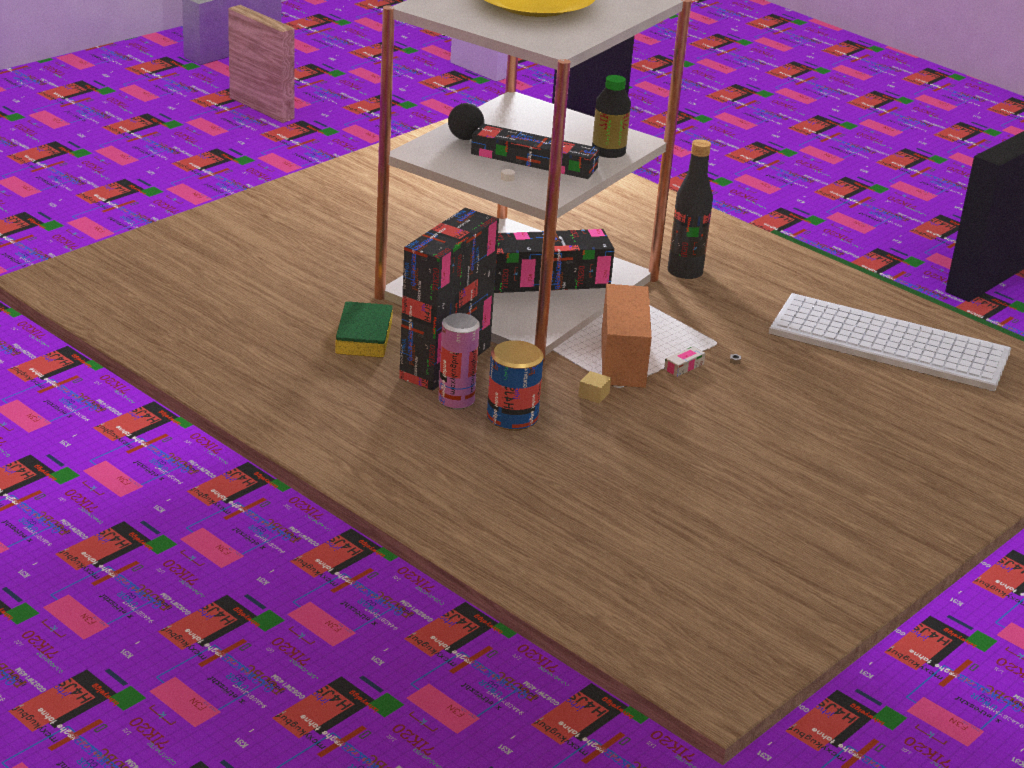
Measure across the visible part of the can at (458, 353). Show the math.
Actual size ≈ 14.0 cm
Edge pixels: (455, 408), (461, 313)
Apparent size = √((461 - 455)² + (408 - 313)²) = 95 px
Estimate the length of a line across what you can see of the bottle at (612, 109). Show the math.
Actual size ≈ 12.8 cm
Edge pixels: (608, 157), (616, 75)
Apparent size = √((616 - 608)² + (157 - 75)²) = 82 px
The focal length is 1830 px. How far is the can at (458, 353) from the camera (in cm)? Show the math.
Distance = focal length · actual size / apparent size = 1830 · 14.0 / 95 = 269.7 cm
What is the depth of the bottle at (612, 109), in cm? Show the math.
Distance = focal length · actual size / apparent size = 1830 · 12.8 / 82 = 285.7 cm
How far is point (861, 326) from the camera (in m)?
2.89
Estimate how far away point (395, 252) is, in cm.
304.4
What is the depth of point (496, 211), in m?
3.20
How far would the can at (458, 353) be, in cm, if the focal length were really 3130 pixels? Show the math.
Distance = focal length · actual size / apparent size = 3130 · 14.0 / 95 = 461.3 cm
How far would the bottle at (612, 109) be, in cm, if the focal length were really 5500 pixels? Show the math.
Distance = focal length · actual size / apparent size = 5500 · 12.8 / 82 = 858.5 cm
